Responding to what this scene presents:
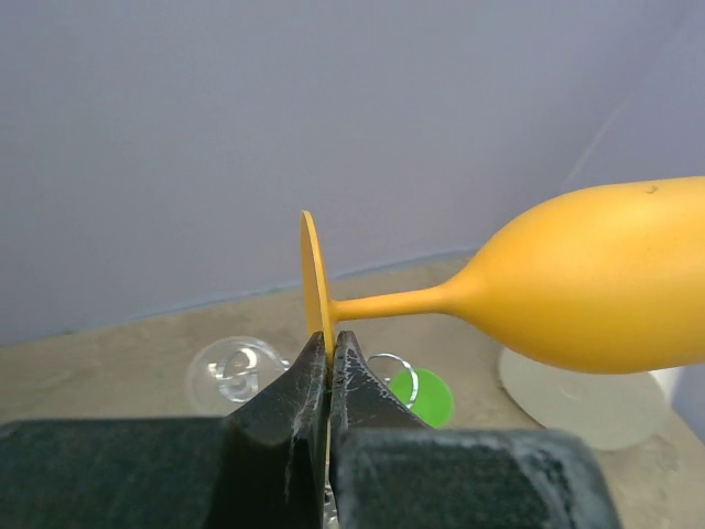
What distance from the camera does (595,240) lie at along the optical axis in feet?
0.477

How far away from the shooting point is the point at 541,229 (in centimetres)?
15.5

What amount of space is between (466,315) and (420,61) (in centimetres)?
53.6

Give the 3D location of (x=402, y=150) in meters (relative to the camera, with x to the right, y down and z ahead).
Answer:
(0.073, -0.194, 0.707)

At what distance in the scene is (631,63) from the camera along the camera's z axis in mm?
798

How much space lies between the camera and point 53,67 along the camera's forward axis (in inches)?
16.51

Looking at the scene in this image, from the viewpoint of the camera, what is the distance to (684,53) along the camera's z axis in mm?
759

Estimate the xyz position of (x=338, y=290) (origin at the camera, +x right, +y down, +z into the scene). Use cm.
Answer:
(-3.8, 4.3, 84.4)

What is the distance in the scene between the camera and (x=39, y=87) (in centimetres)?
42.6

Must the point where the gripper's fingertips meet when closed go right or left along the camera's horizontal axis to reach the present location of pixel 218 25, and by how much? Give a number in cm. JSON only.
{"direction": "left", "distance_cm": 14.2}

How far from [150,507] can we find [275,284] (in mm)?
799

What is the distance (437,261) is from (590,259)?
0.829 meters

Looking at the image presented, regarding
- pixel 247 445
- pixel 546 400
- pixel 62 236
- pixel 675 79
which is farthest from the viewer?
pixel 675 79

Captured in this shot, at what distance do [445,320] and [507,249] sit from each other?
28.12 inches

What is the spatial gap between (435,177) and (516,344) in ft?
2.188

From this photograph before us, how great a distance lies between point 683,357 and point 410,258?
2.644 ft

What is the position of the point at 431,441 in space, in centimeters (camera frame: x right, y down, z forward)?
(0.6, 1.3, 3.2)

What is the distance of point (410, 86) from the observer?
62.1 centimetres

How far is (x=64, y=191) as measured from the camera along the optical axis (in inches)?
20.17

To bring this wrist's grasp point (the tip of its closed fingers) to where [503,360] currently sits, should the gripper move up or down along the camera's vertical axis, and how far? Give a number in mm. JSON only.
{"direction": "down", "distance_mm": 129}

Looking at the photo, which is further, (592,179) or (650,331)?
(592,179)

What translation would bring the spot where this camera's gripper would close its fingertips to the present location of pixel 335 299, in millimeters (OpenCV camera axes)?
(-36, 35, 681)

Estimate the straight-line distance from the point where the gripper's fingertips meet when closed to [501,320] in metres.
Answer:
0.062

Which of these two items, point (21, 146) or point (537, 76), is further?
point (537, 76)

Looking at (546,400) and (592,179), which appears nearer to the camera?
(546,400)

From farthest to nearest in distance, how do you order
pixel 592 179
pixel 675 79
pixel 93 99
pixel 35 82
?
1. pixel 592 179
2. pixel 675 79
3. pixel 93 99
4. pixel 35 82

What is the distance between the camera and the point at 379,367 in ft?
2.458
